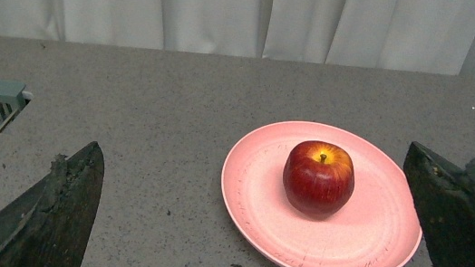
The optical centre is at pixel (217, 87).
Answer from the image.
Suppose the camera sits at the origin with axes x right, y down, z forward. Where, in centimeters, is the apple?
(10.3, 9.2, 37.0)

